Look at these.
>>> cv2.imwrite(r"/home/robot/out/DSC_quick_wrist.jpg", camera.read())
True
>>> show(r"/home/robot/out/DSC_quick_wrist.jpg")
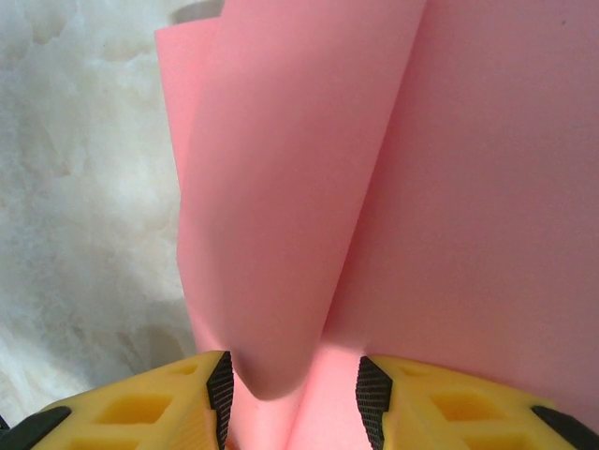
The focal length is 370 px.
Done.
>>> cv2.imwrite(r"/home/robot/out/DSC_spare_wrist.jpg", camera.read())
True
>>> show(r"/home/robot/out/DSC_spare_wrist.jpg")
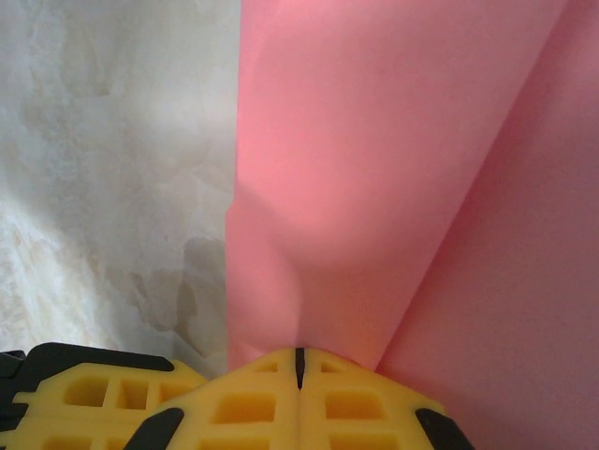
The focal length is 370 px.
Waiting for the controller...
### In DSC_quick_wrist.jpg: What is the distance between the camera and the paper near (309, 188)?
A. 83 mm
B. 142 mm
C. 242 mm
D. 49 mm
A

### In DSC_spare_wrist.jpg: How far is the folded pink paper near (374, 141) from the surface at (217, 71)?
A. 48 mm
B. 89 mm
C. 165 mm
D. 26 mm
A

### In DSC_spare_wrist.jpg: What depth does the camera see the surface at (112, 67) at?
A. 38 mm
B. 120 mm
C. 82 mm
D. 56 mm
B

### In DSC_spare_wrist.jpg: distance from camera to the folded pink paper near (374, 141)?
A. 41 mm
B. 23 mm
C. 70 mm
C

